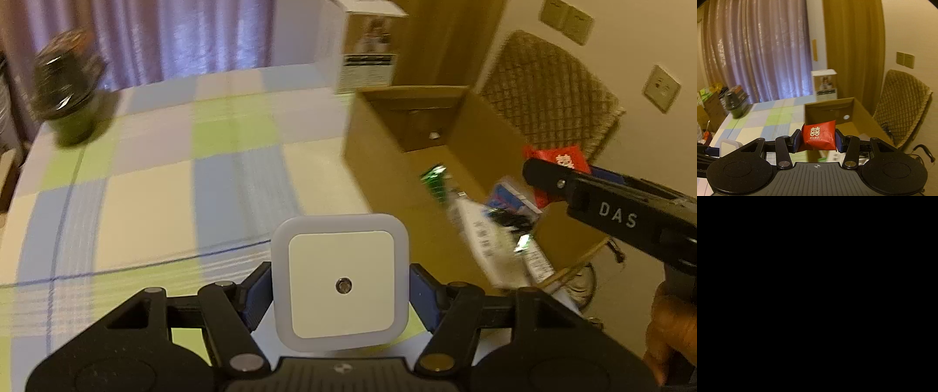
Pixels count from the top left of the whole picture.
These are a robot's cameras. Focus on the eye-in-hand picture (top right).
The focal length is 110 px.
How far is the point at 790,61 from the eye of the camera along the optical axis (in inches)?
56.51

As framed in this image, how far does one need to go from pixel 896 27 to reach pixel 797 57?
1.232m

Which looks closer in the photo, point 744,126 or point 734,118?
point 744,126

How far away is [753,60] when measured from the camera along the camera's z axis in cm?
128.7

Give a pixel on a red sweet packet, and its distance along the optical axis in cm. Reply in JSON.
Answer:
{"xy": [819, 138], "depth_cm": 12.5}

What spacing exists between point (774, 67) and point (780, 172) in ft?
5.301

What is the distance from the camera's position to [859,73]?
79.0 centimetres

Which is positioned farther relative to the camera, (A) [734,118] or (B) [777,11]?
(B) [777,11]

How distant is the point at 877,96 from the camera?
0.927 metres

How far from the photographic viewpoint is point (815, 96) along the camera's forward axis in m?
0.663

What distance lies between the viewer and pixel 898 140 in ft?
2.019

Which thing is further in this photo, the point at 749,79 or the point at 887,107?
the point at 749,79

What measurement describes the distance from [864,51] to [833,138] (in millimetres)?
801

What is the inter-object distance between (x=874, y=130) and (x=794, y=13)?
1578 mm

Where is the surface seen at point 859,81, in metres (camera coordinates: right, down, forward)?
(0.333, -0.183, 0.821)

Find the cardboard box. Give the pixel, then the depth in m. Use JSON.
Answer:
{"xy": [865, 111], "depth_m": 0.363}

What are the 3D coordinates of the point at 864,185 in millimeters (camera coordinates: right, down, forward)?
(22, 38, 40)

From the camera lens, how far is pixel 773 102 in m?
0.750

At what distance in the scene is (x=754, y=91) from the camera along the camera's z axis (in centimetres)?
147.4
